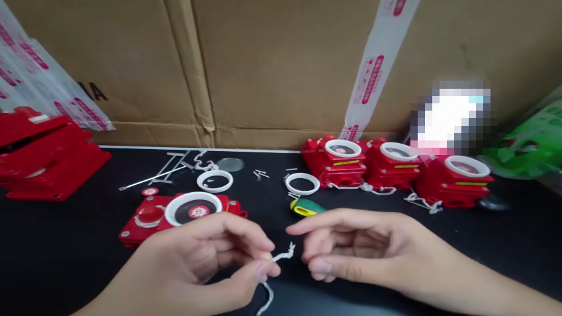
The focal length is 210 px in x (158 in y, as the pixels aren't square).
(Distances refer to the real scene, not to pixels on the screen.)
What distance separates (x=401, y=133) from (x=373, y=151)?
0.112 metres

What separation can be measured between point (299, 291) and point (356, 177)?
225mm

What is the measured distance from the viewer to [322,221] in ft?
0.546

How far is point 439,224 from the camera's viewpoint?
29.7 cm

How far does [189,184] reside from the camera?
0.303m

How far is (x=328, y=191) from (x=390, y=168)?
0.101m

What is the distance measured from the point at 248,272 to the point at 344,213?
93 millimetres

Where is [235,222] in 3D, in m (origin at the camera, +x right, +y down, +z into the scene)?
(-0.034, 0.062, 0.143)

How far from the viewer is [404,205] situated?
12.53 inches

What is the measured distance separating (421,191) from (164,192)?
0.387 m

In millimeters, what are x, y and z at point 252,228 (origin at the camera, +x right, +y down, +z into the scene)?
(-21, 68, 141)

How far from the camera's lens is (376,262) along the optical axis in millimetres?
140

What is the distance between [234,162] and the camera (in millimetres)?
355

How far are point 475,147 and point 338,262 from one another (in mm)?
421

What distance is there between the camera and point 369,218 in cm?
16.3

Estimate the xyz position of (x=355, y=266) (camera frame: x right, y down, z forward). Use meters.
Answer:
(0.052, 0.102, 0.139)

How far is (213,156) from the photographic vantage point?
37.4 centimetres

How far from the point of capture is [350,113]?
0.374m
